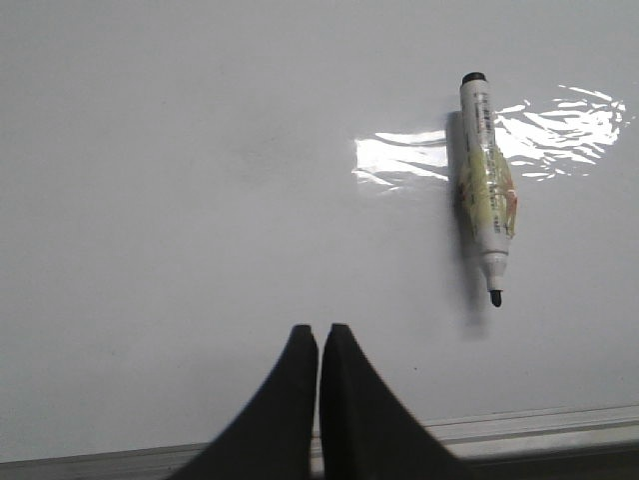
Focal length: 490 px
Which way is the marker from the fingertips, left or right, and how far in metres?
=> 0.087m to the right
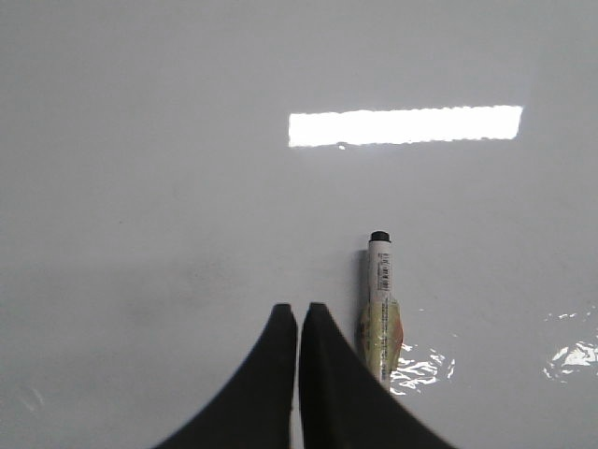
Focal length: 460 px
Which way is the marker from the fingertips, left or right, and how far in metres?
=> 0.056m to the right
